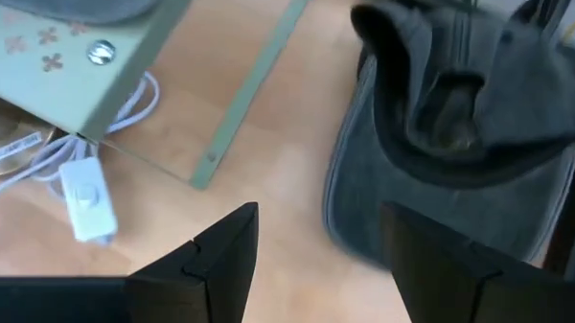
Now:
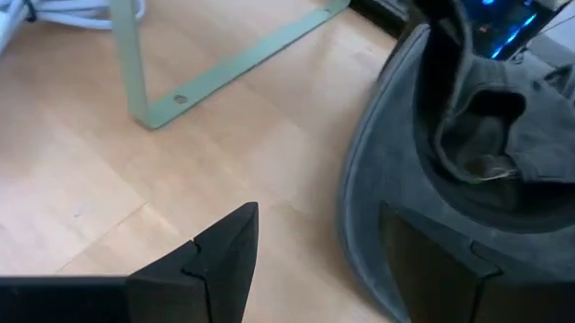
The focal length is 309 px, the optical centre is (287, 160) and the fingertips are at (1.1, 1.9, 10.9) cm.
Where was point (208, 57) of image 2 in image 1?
[217, 108]
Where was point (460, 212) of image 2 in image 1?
[429, 184]
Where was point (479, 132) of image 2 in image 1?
[449, 104]
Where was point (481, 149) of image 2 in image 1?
[452, 117]
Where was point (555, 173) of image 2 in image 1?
[512, 134]
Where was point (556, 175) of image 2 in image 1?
[513, 136]
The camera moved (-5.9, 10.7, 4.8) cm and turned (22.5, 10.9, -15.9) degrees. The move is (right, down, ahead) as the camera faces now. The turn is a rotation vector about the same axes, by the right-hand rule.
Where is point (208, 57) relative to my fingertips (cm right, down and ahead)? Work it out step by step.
Same point in image 1: (217, 108)
Lens distortion: small
Corrected for the turn = (217, 108) rotated by (-22.5, -10.9, 15.9) degrees = (153, 203)
Parallax in y = 203 − 57 = 146 px
Pixels from centre = 203 − 160 = 43 px
Depth = (focal length × move down − pixels from centre × move ahead) ÷ parallax = (309 × 10.7 − 43 × 4.8) ÷ 146 = (3306.3 − 206.4) ÷ 146 = 3099.9 ÷ 146 = 21.2 cm
Right of the camera = (x − centre x) × depth ÷ focal length = (208 − 287) × 21.2 ÷ 309 = -5.4 cm
Down from the camera = (y − centre y) × depth ÷ focal length = (57 − 160) × 21.2 ÷ 309 = -7.1 cm
Offset = (right, down, depth) − fingertips = (-5.4, -7.1, 21.2) − (1.1, 1.9, 10.9) = (-6.5, -9.0, 10.3) cm
Between the fingers? no
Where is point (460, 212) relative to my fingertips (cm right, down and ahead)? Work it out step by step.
Same point in image 1: (429, 184)
Lens distortion: small
Corrected for the turn = (429, 184) rotated by (-22.5, -10.9, 15.9) degrees = (347, 344)
Parallax in y = 344 − 212 = 132 px
Pixels from centre = 344 − 160 = 184 px
Depth = (focal length × move down − pixels from centre × move ahead) ÷ parallax = (309 × 10.7 − 184 × 4.8) ÷ 132 = (3306.3 − 883.2) ÷ 132 = 2423.1 ÷ 132 = 18.4 cm
Right of the camera = (x − centre x) × depth ÷ focal length = (460 − 287) × 18.4 ÷ 309 = 10.3 cm
Down from the camera = (y − centre y) × depth ÷ focal length = (212 − 160) × 18.4 ÷ 309 = 3.1 cm
Offset = (right, down, depth) − fingertips = (10.3, 3.1, 18.4) − (1.1, 1.9, 10.9) = (9.2, 1.2, 7.5) cm
Between the fingers? no
